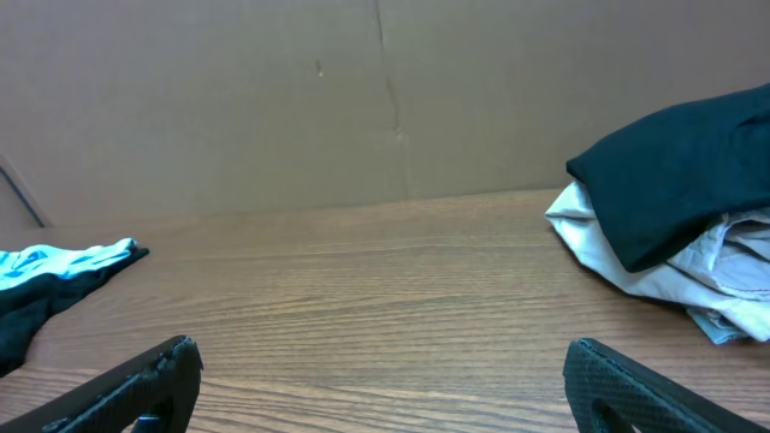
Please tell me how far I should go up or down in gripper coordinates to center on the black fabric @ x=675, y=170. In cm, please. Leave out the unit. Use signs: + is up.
-2.1
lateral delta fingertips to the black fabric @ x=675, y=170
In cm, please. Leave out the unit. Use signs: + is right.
22.5
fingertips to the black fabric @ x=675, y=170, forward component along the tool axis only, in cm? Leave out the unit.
21.4
